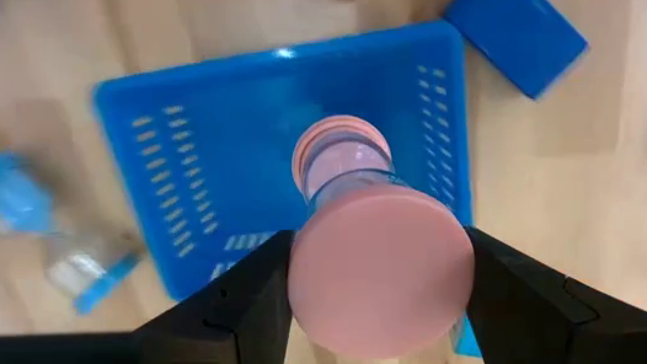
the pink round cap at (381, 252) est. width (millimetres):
41
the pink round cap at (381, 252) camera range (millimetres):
89
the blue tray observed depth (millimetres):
223
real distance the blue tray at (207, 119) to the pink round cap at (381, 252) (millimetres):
167
